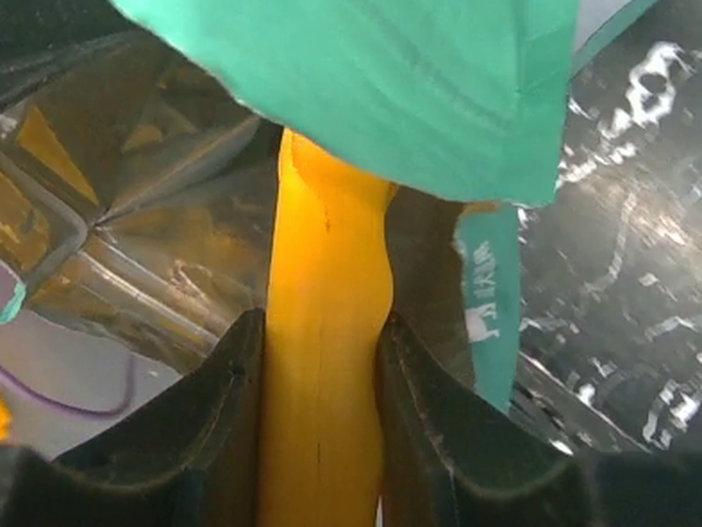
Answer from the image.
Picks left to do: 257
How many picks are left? There are 257 picks left to do.
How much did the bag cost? Can't tell from the photo.
Which is more close to camera, the spot at pixel 361,154 or the yellow scoop @ 327,249? spot at pixel 361,154
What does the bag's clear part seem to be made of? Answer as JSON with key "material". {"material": "plastic"}
Range to the spot at pixel 243,510 (inches)? Digits only. 3.8
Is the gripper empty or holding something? The gripper is holding something between its fingers.
